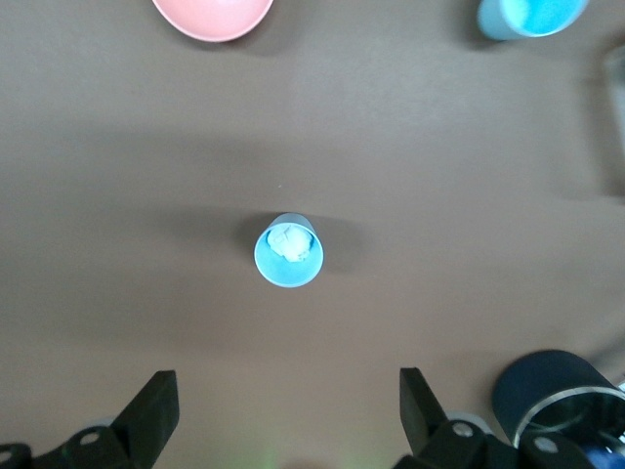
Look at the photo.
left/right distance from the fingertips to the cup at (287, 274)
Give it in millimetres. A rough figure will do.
Left 20 millimetres
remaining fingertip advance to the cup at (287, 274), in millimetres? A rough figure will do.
299 millimetres
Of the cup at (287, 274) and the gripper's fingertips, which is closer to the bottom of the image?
The gripper's fingertips
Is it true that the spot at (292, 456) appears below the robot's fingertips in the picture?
Yes
